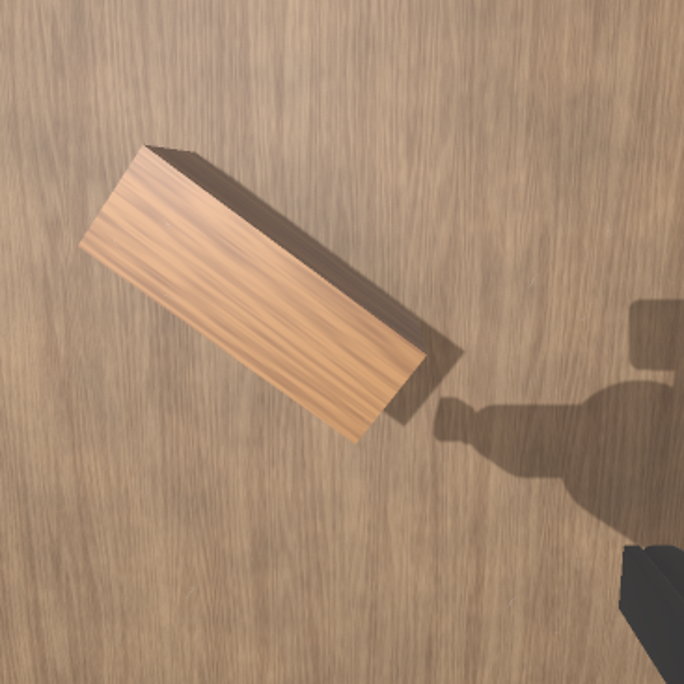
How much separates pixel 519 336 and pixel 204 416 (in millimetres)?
215

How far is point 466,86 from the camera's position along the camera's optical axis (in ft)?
1.33

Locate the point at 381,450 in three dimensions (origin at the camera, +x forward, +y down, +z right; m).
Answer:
(0.463, 0.073, 0.027)

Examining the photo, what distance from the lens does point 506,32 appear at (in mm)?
398

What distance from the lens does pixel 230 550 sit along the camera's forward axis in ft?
1.60

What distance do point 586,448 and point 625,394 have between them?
0.144 feet

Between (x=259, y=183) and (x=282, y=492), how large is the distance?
0.682 feet

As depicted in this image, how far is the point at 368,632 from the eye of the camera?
49.6 cm

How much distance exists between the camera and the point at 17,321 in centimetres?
45.6

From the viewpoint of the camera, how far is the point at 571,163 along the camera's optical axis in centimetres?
41.3

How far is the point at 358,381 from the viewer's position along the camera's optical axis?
352 millimetres

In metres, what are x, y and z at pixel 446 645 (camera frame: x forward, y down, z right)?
(0.495, 0.218, 0.075)

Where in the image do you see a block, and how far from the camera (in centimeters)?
(256, 287), 34.4 centimeters

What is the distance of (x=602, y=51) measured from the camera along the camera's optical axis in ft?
1.30
